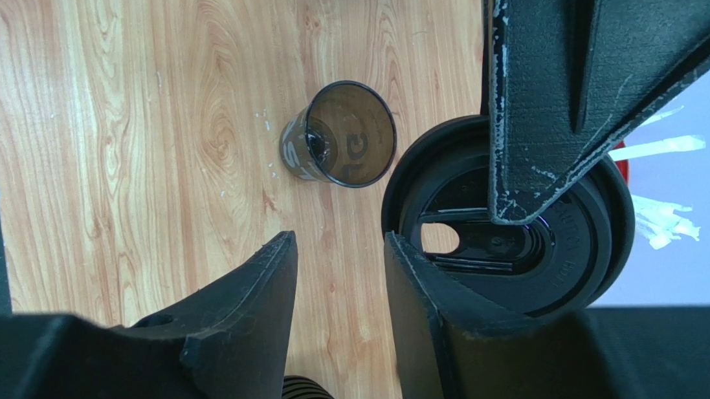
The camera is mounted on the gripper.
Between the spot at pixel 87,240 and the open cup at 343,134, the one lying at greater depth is the open cup at 343,134.
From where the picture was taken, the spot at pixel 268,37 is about 40.6 cm away.
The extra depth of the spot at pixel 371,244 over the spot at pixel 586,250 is 32.3 cm.
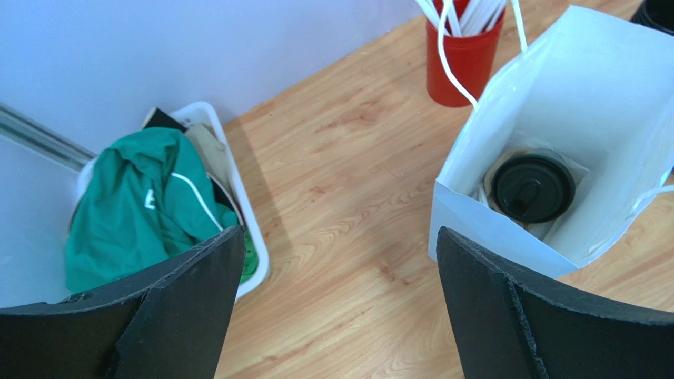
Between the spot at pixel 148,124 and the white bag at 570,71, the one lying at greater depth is the spot at pixel 148,124.
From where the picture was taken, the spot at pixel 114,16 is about 45.7 cm away.
